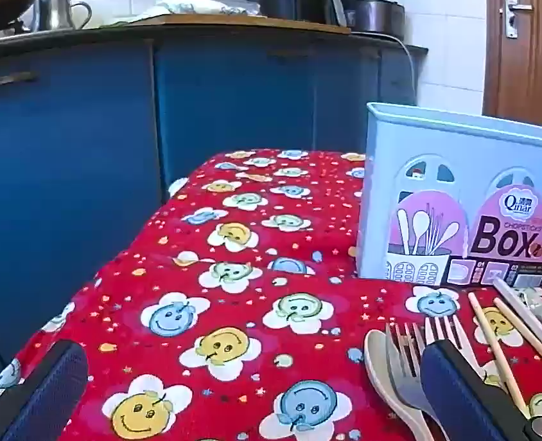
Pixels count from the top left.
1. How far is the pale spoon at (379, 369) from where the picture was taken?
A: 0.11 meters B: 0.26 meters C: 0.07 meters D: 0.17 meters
D
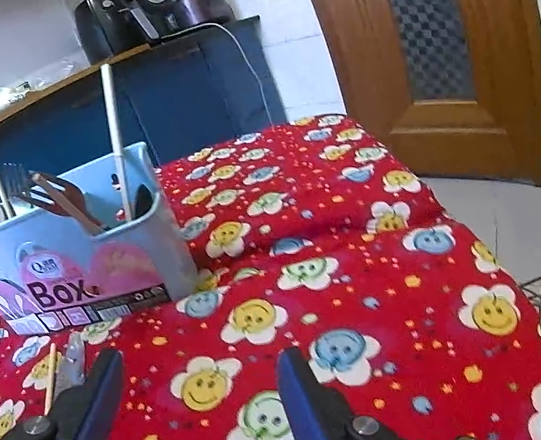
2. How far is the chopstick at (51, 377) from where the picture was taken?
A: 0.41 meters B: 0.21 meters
B
